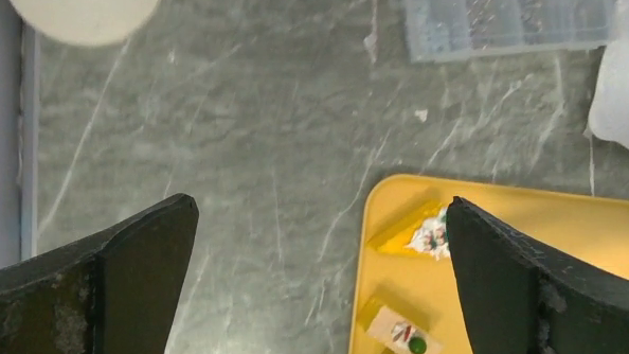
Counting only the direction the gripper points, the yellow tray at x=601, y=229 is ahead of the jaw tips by fifteen centimetres.
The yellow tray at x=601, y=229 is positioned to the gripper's right.
